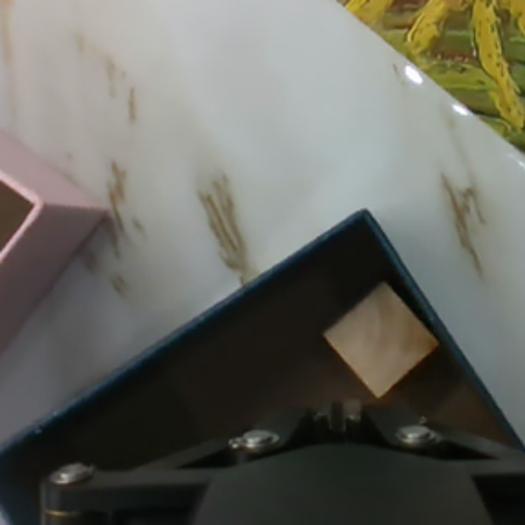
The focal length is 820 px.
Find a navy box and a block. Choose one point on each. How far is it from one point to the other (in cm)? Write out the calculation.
Navy box: at (249, 363), depth: about 32.6 cm
Block: at (379, 339), depth: about 29.8 cm
Difference across the image: about 5.2 cm
Depth difference = 32.6 - 29.8 = 2.8 cm
Straight-line distance = sqrt(difference across the image^2 + depth difference^2) = sqrt(5.2^2 + 2.8^2) = 5.9 cm
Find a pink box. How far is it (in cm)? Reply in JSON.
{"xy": [39, 207], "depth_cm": 25.8}
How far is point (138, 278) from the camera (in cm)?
33.0
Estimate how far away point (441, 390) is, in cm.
32.8
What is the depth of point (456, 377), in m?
0.328
